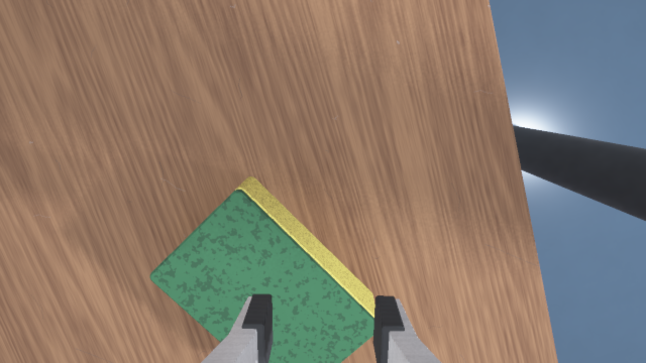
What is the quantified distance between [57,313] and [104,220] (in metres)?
0.073

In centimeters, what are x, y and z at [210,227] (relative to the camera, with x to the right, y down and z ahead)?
(-5.7, 2.3, 21.1)

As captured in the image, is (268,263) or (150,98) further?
(150,98)

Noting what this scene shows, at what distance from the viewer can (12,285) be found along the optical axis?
0.264 meters

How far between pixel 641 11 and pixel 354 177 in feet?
3.252

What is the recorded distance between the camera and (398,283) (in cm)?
25.7

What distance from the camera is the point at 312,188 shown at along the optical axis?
0.246 metres

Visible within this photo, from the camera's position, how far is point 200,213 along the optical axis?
0.251 meters

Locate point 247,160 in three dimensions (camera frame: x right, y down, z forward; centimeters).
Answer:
(-4.5, -1.3, 24.3)

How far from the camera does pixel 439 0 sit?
22.3 centimetres

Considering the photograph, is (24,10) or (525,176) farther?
(525,176)

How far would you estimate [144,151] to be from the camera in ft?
0.800

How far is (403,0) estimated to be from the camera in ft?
0.732

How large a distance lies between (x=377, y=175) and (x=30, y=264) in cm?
22.3

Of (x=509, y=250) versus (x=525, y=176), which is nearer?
(x=509, y=250)

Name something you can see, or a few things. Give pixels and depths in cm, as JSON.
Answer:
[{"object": "sponge", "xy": [273, 264], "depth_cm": 21.5}]

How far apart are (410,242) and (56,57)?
0.755 ft

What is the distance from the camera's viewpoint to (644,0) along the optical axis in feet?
2.896
